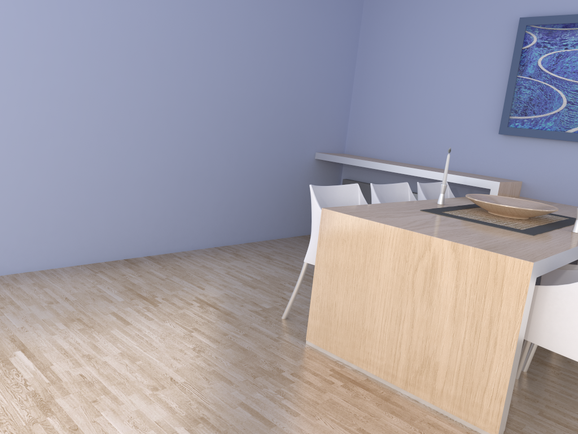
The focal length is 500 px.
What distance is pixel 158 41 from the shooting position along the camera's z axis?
11.5ft

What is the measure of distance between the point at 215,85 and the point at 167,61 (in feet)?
1.49

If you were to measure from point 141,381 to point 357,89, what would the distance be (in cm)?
385

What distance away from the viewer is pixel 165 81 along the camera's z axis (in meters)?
3.60

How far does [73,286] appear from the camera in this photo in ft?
9.94

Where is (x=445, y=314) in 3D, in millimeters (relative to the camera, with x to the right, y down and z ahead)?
(636, 397, 2041)

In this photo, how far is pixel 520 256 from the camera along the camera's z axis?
1.86 meters

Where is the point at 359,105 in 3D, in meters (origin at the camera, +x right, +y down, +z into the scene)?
(0.72, -1.13, 5.09)

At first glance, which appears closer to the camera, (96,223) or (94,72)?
(94,72)

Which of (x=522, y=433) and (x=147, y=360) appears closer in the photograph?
(x=522, y=433)

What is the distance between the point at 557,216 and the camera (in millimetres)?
3083

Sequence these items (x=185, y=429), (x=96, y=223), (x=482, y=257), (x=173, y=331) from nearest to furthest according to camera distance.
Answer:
(x=185, y=429) → (x=482, y=257) → (x=173, y=331) → (x=96, y=223)

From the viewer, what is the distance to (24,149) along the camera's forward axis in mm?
3025

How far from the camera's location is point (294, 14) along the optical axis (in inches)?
172

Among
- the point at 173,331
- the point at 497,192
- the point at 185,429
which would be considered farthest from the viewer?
the point at 497,192

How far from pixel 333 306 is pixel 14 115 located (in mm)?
2162

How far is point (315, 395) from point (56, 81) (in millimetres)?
2410

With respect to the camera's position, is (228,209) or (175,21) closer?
(175,21)

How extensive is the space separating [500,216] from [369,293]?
1.03m

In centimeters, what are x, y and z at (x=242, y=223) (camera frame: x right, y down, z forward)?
(-41, 6, 443)

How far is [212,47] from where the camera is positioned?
12.6ft

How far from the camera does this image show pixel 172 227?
391 cm

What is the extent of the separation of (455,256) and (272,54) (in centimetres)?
286
